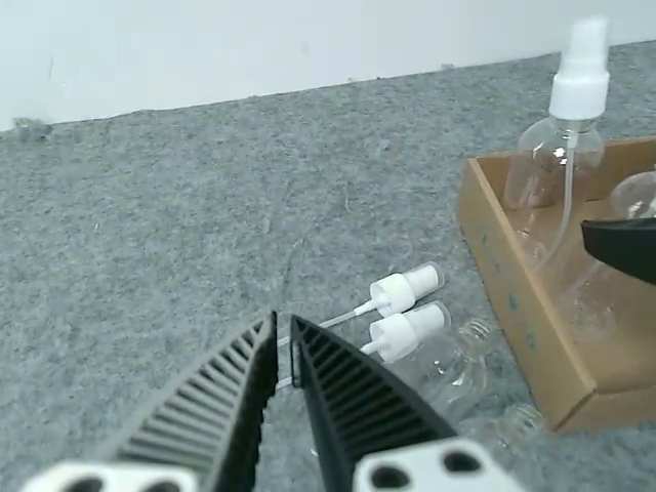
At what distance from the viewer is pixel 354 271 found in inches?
12.34

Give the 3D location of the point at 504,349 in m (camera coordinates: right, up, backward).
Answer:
(0.101, -0.057, -0.265)

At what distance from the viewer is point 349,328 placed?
284mm

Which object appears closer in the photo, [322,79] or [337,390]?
[337,390]

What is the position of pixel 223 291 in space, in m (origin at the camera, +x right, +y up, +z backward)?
(-0.069, -0.028, -0.308)

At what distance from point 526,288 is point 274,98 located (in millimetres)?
309

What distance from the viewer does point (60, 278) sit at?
1.060ft

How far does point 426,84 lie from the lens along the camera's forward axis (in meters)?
0.45

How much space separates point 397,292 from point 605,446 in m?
0.13

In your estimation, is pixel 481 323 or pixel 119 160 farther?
pixel 119 160

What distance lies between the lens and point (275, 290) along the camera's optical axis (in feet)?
1.01

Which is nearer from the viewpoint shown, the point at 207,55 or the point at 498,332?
the point at 498,332

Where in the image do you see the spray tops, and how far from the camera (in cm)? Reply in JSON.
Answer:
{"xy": [405, 290], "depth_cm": 27.5}

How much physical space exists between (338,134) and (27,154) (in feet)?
0.93

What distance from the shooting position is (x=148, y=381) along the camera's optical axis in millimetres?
267

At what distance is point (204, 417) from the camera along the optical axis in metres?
0.09

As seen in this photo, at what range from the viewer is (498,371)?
0.837 ft

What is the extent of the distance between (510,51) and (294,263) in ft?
1.10
